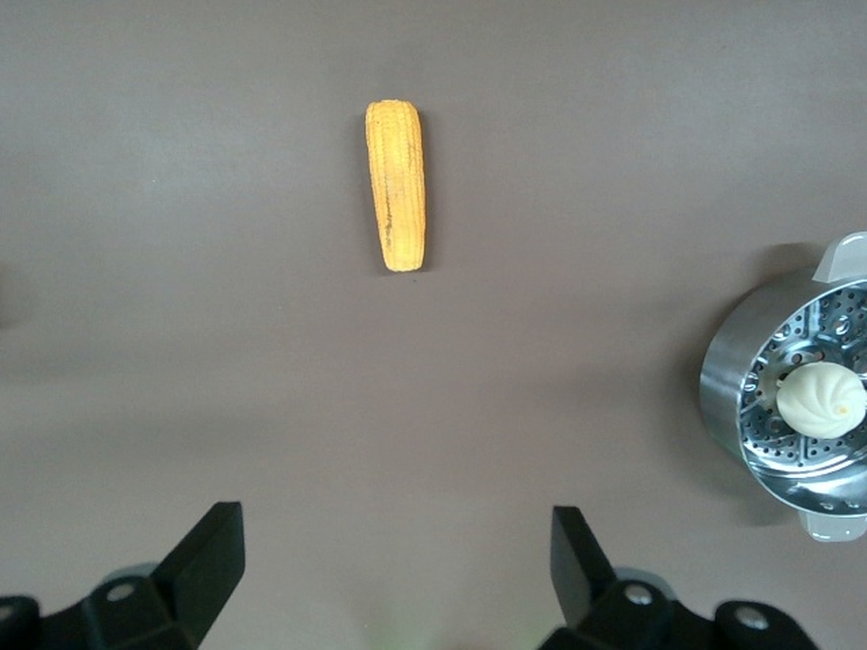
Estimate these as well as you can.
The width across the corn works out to 5 cm.
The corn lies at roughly 47 cm from the camera.
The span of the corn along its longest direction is 15 cm.
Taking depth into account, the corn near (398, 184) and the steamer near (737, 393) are 36 cm apart.
